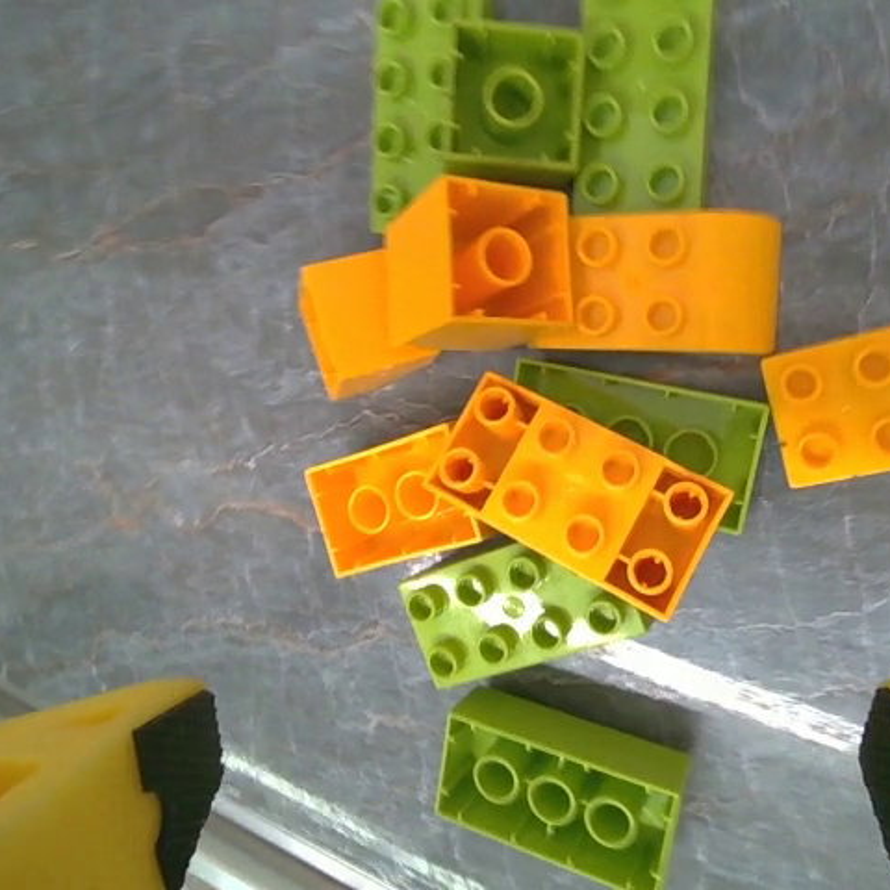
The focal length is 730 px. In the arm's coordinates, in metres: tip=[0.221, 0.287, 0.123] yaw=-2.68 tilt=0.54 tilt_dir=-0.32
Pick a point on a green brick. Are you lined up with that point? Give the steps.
Green brick: at (577, 792)
Where the gripper would land: (660, 581)
Offset right in the image ≈ -0.025 m
Offset up in the image ≈ -0.064 m
Image right, in the arm's axes = (cos(yaw), sin(yaw)) = (cos(-2.68), sin(-2.68)) = (-0.895, -0.445)
Image up, in the arm's axes = (-sin(yaw), cos(yaw)) = (0.445, -0.895)
Move = offset right × image right + offset up × image up = -0.025 × (-0.895, -0.445) + (-0.064) × (0.445, -0.895) = (-0.006, 0.068) m
Target = tip + move = (0.221, 0.287) + (-0.006, 0.068) = (0.215, 0.355) m
Length of the move = √((-0.006)² + 0.068²) = 0.068 m
Lined up (within 0.02 m)? 0.068 ≥ 0.02, so no
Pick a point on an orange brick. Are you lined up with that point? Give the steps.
Orange brick: at (846, 397)
Where the gripper would land: (660, 581)
Offset right in the image ≈ 0.036 m
Offset up in the image ≈ 0.038 m
Image right, in the arm's axes = (cos(yaw), sin(yaw)) = (cos(-2.68), sin(-2.68)) = (-0.895, -0.445)
Image up, in the arm's axes = (-sin(yaw), cos(yaw)) = (0.445, -0.895)
Move = offset right × image right + offset up × image up = 0.036 × (-0.895, -0.445) + 0.038 × (0.445, -0.895) = (-0.015, -0.050) m
Target = tip + move = (0.221, 0.287) + (-0.015, -0.050) = (0.206, 0.237) m
Length of the move = √((-0.015)² + (-0.050)²) = 0.052 m
Lined up (within 0.02 m)? 0.052 ≥ 0.02, so no
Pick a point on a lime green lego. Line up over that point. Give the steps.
Lime green lego: at (648, 78)
Where the gripper would land: (660, 581)
Offset right in the image ≈ -0.011 m
Offset up in the image ≈ 0.114 m
Image right, in the arm's axes = (cos(yaw), sin(yaw)) = (cos(-2.68), sin(-2.68)) = (-0.895, -0.445)
Image up, in the arm's axes = (-sin(yaw), cos(yaw)) = (0.445, -0.895)
Move = offset right × image right + offset up × image up = -0.011 × (-0.895, -0.445) + 0.114 × (0.445, -0.895) = (0.061, -0.097) m
Target = tip + move = (0.221, 0.287) + (0.061, -0.097) = (0.282, 0.190) m
Length of the move = √(0.061² + (-0.097)²) = 0.115 m
Lined up before moving (within 0.02 m)? 0.115 ≥ 0.02, so no
